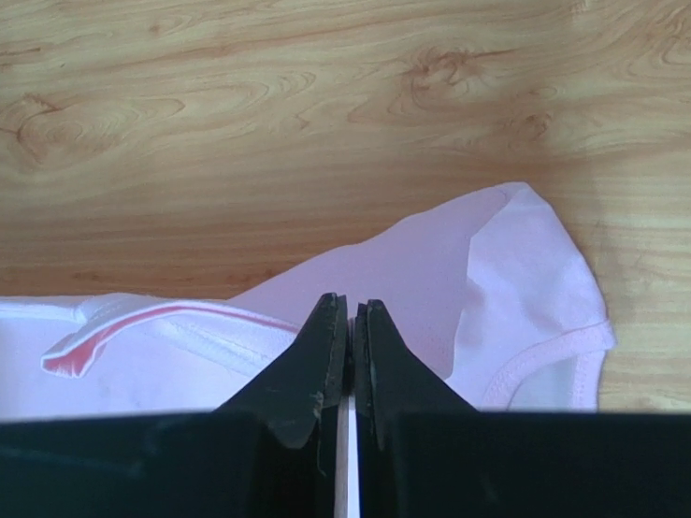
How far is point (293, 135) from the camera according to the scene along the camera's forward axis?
364mm

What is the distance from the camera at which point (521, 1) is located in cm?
30.5

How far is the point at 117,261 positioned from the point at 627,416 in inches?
17.05

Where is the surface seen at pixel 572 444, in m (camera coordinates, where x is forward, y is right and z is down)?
(0.033, 0.012, 0.010)

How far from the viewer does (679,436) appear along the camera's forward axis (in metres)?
0.033

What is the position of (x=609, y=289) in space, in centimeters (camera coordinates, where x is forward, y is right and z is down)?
(31.1, 13.7, 1.6)

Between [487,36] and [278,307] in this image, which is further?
[278,307]

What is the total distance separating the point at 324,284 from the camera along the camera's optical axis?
36.7 cm

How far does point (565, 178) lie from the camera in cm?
31.0

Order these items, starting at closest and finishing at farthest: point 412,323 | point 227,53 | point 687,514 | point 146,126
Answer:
1. point 687,514
2. point 412,323
3. point 227,53
4. point 146,126

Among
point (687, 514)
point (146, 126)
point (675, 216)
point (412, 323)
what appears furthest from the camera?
point (146, 126)

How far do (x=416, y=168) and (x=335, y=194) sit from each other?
52mm

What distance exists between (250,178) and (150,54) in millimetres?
109

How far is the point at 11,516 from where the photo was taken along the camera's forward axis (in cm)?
3.1

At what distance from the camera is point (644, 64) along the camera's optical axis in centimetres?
28.9

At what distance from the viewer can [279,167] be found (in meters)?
0.371

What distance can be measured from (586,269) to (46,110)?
379 millimetres

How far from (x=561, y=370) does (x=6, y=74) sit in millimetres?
432

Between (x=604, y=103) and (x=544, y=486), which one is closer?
(x=544, y=486)

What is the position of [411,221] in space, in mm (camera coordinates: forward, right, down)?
(343, 38, -22)

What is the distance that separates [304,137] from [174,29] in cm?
11.6

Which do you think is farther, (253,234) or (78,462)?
(253,234)

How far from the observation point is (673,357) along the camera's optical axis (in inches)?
11.98
